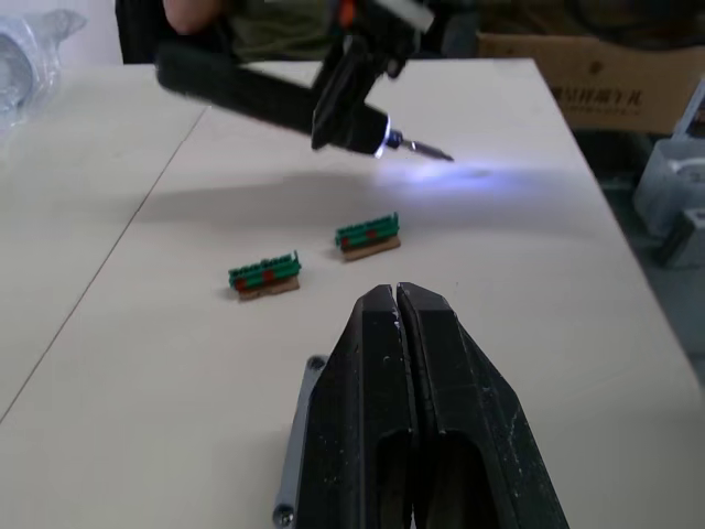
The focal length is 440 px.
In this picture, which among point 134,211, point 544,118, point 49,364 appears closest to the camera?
point 49,364

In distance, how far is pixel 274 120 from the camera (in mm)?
325

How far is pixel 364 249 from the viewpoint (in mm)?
323

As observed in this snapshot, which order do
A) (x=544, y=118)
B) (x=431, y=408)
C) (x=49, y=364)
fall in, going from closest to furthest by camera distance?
(x=431, y=408) → (x=49, y=364) → (x=544, y=118)

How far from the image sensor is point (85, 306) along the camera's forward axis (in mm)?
303

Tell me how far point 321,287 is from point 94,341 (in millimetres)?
154

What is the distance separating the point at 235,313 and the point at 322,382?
9.36 inches

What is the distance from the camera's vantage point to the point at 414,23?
282 millimetres

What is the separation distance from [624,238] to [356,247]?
0.664ft

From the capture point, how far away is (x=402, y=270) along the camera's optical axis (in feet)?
1.019

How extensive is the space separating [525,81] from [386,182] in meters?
0.280

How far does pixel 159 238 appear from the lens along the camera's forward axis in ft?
1.154

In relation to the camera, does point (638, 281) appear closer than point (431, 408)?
No

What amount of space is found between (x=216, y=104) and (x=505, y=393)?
314 millimetres

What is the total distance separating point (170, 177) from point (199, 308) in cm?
17.5

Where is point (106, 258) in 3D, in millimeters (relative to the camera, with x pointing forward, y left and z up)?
(339, 196, 4)

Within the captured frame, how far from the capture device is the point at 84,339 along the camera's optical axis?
283 mm

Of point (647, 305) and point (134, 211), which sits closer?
point (647, 305)

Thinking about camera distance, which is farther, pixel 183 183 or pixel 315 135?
pixel 183 183

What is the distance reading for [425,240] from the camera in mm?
331

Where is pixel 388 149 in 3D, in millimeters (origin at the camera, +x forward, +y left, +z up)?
(419, -33, 111)

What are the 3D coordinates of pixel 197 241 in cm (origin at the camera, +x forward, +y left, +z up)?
(34.5, 12.5, 1.8)

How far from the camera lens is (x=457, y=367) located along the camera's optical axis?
2.58 inches
